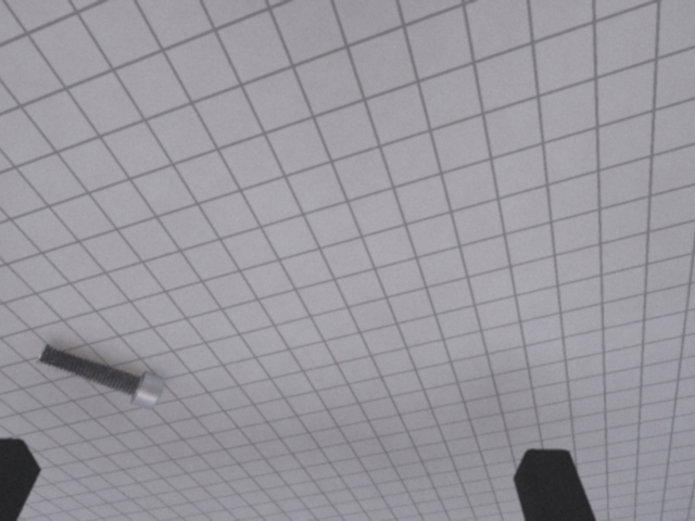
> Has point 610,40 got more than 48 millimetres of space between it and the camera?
Yes.
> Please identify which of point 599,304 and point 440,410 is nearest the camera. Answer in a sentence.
Point 599,304 is closest.
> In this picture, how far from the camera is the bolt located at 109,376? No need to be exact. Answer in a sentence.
I'd estimate 135 millimetres.
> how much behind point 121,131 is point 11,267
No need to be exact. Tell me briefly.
Approximately 21 millimetres.
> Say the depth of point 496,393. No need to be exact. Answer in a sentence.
The depth is 154 millimetres.
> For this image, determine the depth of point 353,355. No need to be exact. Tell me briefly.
Approximately 141 millimetres.
